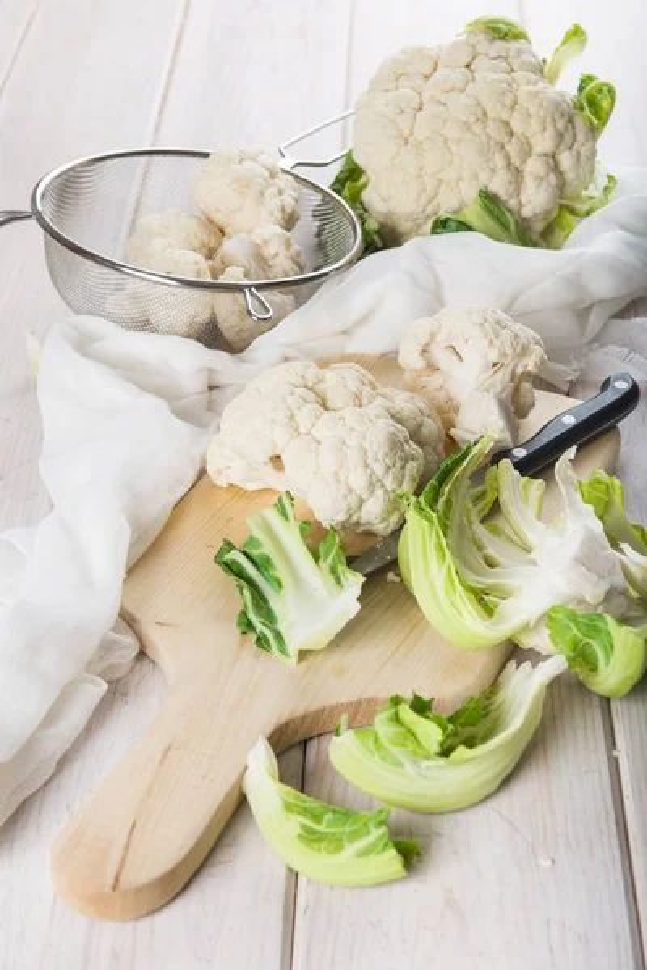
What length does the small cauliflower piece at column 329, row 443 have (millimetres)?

The estimated length of the small cauliflower piece at column 329, row 443 is 111 mm.

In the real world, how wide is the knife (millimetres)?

The span of the knife from edge to edge is 18 mm.

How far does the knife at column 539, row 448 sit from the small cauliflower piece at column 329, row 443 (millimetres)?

Measured in 3D, the distance from the small cauliflower piece at column 329, row 443 to the knife at column 539, row 448 is 123 mm.

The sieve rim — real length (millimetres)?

Physically, the sieve rim is about 196 mm in length.

